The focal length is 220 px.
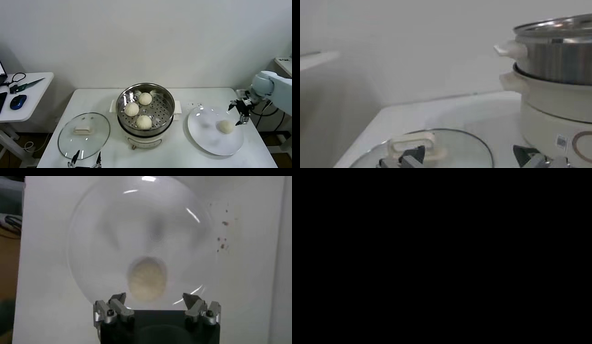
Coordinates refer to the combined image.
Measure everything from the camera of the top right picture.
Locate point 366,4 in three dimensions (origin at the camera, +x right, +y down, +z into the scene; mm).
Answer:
(-235, -235, 681)

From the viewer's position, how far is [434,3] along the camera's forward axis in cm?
67.1

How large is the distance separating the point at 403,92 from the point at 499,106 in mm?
327

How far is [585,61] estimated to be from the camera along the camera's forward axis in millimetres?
270

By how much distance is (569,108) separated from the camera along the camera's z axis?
30.6 cm

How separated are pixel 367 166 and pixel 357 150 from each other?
0.081 m

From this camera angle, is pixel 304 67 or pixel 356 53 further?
pixel 356 53

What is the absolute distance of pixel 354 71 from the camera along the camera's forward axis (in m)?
0.739

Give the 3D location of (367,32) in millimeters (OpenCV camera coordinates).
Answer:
(-242, -158, 703)

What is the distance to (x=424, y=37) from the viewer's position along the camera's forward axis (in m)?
0.699

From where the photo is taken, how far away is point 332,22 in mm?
700

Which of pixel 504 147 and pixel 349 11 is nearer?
pixel 504 147

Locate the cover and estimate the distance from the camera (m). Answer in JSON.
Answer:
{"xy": [456, 148], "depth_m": 0.446}

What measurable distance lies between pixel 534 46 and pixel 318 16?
0.652 meters

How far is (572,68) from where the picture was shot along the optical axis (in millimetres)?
284

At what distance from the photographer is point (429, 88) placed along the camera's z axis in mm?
744

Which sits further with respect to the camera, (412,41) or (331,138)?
(331,138)

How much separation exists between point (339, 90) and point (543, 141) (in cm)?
66.4
